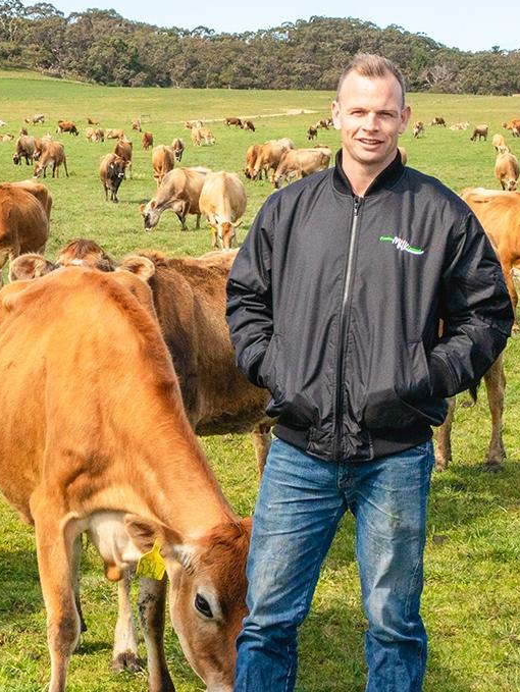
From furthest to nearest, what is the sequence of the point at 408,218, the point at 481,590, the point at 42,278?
1. the point at 481,590
2. the point at 42,278
3. the point at 408,218

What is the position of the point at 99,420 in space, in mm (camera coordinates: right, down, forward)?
(-706, 327, 4187)

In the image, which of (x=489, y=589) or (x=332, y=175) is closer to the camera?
(x=332, y=175)

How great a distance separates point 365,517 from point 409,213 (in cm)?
117

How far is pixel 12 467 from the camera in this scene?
492 cm

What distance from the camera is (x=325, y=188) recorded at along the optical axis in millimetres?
3665

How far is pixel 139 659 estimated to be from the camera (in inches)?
213

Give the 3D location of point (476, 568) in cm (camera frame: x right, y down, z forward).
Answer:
(154, 158, 679)

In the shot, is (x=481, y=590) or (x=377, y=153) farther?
(x=481, y=590)

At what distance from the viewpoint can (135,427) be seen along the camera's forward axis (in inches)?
159

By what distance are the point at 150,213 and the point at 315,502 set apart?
75.8ft

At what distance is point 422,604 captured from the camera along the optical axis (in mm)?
6257

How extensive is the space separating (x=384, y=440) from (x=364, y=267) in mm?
646

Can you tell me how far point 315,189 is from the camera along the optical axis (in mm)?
3702

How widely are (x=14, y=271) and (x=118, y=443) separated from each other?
2.84m

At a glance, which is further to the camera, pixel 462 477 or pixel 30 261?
pixel 462 477

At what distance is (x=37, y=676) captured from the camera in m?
5.29

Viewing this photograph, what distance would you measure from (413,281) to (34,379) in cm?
212

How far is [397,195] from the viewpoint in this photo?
11.6 feet

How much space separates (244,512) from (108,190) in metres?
26.9

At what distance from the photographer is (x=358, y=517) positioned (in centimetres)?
375

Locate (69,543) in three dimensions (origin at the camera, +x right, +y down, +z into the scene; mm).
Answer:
(-870, 905, 4358)

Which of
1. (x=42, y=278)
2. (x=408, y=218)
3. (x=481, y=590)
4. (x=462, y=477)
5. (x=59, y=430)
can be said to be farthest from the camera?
(x=462, y=477)
